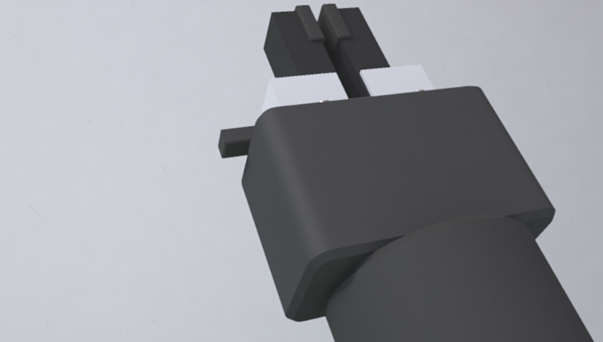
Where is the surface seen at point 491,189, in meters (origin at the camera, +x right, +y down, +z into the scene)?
(0.055, 0.005, 0.201)

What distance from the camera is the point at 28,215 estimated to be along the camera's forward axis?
127.5cm

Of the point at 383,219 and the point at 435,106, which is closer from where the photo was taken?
the point at 383,219

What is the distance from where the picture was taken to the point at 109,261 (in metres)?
1.24

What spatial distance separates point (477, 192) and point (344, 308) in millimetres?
52

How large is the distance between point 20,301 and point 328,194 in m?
1.16

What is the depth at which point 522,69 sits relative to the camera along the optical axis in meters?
1.40

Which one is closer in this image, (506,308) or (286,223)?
(506,308)

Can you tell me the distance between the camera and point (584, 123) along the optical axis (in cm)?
135.3

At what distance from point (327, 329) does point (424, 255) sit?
1056 mm

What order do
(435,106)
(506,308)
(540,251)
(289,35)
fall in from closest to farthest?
(506,308) < (540,251) < (435,106) < (289,35)

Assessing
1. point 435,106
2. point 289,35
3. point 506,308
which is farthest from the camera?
point 289,35

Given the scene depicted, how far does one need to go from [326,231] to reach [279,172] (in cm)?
2.4

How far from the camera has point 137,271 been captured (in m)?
1.24

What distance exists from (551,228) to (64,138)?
93.8 cm

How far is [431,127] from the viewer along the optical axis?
0.690ft

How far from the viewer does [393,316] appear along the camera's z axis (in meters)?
0.17

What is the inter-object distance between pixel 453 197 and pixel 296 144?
0.05m

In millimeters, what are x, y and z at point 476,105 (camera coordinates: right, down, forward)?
(56, -21, 221)

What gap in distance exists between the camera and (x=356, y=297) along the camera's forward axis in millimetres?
179

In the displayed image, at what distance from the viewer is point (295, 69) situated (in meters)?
0.23

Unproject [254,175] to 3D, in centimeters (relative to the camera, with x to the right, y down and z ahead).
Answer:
(-1.5, 0.1, 21.3)
